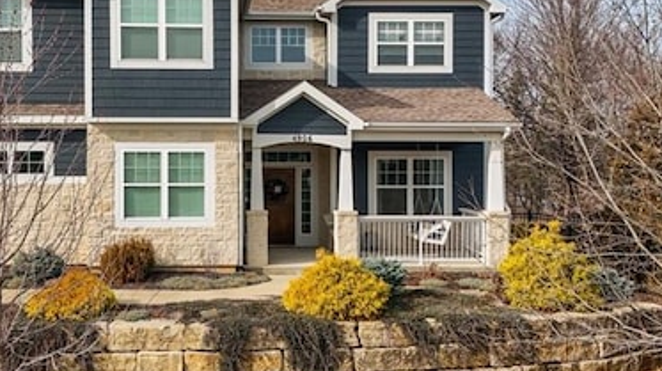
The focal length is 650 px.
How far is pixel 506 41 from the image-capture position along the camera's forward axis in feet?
87.9

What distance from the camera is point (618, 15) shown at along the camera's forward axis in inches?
250

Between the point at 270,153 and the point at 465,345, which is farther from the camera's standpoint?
the point at 270,153

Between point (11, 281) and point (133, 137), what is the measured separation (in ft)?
11.8

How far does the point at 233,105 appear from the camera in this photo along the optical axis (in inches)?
483

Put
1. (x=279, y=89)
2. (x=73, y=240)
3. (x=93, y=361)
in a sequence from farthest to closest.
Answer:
(x=279, y=89)
(x=93, y=361)
(x=73, y=240)

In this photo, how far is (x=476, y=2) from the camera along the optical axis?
15.3 meters

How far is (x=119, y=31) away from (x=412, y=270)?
23.9 ft

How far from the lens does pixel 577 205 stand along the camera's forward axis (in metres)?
6.90

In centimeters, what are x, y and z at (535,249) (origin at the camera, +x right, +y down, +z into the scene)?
(284, 90, 964)

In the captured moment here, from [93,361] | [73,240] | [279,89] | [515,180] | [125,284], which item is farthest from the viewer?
[515,180]

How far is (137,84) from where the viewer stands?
470 inches

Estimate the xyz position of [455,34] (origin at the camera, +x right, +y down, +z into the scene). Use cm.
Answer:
(282, -349, 1536)

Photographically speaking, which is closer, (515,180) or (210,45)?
(210,45)

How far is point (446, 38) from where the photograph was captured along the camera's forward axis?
1535cm

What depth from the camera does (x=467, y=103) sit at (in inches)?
566

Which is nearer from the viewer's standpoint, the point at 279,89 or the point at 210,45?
the point at 210,45

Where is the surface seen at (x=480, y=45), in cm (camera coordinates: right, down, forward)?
(339, -325, 1546)

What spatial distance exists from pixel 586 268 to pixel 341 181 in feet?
16.3

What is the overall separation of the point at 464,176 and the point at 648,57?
398 inches

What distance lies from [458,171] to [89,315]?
9.79m

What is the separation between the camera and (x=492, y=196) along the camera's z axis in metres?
13.6

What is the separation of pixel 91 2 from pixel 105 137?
2567 millimetres
